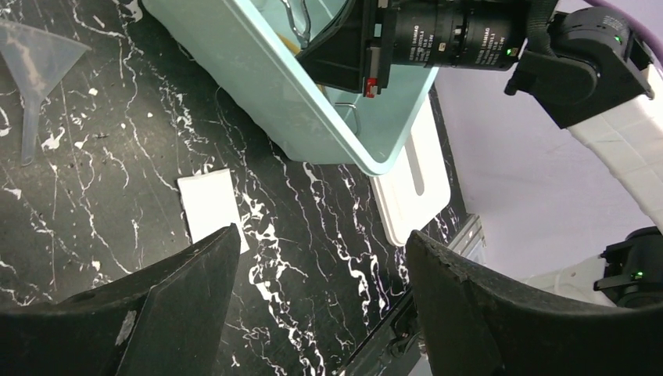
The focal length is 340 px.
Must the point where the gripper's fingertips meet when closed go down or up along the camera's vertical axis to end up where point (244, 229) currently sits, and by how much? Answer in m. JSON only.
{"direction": "down", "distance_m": 0.026}

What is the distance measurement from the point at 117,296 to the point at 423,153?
61.5 centimetres

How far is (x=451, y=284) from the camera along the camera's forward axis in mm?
93

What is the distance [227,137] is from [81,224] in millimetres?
165

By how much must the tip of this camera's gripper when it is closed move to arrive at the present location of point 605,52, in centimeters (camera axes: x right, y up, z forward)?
(19.6, 11.3, 8.1)

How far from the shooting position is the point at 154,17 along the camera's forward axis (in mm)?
333

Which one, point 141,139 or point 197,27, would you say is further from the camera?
point 141,139

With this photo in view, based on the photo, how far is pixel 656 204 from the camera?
0.282 meters

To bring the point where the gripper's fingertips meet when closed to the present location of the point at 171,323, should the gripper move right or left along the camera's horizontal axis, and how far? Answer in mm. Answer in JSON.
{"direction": "left", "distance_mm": 37}

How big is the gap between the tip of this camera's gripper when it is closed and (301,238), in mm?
308

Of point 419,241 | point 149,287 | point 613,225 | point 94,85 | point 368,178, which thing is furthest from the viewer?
point 613,225

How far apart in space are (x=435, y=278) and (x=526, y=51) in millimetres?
222

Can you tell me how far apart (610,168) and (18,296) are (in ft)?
1.619

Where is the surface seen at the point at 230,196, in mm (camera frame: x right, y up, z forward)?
(-107, -5, 381)

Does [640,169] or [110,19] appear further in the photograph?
[110,19]

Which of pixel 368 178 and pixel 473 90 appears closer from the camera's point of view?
pixel 368 178

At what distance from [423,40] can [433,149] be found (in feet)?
1.343

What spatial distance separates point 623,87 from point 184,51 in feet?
1.264

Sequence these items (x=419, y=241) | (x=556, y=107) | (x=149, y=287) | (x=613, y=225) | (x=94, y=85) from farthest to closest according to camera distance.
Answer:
1. (x=613, y=225)
2. (x=94, y=85)
3. (x=556, y=107)
4. (x=419, y=241)
5. (x=149, y=287)

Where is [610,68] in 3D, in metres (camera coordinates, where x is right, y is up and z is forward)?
(0.200, 0.086, 0.234)

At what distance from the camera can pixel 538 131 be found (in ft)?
2.124

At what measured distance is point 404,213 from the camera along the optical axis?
1.947ft

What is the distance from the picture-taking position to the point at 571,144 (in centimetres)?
62.2

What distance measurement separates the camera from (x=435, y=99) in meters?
0.706

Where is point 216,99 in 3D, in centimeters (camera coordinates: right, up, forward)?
(-12.2, 10.3, 37.6)

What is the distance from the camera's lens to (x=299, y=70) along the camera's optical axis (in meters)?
0.272

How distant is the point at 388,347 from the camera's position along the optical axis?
0.576 meters
